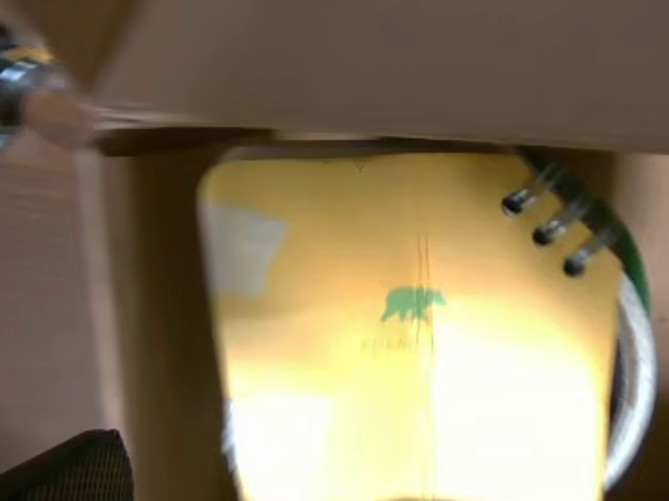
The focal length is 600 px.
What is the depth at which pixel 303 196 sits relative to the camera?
117mm

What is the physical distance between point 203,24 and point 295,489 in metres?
0.100

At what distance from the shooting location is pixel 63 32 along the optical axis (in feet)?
0.362

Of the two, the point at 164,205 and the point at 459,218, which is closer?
the point at 459,218

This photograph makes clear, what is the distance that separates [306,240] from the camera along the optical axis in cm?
11.8

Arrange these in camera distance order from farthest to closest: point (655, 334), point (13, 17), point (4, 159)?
point (4, 159) → point (655, 334) → point (13, 17)

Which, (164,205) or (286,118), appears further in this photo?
(164,205)

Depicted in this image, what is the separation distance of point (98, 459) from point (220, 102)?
0.064m

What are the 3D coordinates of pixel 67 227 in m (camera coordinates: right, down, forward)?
(-0.096, -0.008, 0.232)

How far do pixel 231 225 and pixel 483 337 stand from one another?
54 millimetres

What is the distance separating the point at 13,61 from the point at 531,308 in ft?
0.620

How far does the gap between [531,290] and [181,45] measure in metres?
0.084

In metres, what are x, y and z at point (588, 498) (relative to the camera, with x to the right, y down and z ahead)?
(0.055, 0.054, 0.123)

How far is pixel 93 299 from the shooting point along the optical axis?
23.7 cm

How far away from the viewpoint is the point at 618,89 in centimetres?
10.5

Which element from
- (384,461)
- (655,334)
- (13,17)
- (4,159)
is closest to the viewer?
(13,17)

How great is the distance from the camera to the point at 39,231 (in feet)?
0.767

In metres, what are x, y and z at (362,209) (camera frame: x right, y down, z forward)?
(0.006, -0.008, 0.115)

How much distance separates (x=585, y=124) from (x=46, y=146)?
0.191 meters

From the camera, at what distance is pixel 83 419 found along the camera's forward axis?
9.83 inches

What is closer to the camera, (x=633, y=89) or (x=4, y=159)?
(x=633, y=89)

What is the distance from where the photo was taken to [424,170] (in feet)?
0.370

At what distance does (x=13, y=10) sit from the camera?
0.100 m
